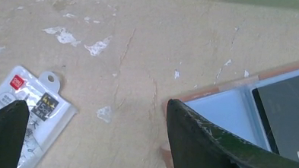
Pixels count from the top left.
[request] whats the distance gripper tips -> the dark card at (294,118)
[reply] Estimated at 234 millimeters.
